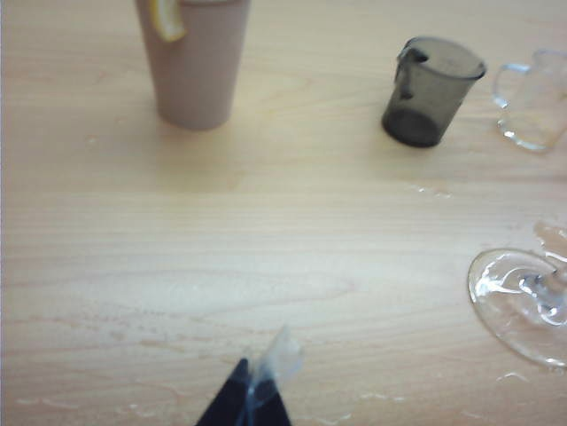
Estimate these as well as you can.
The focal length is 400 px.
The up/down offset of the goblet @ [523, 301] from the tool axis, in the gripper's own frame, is 7.8 centimeters down.
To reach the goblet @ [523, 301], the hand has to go right.
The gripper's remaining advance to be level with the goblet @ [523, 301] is 11.7 centimeters.
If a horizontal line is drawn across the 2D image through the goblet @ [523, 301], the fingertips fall below it.
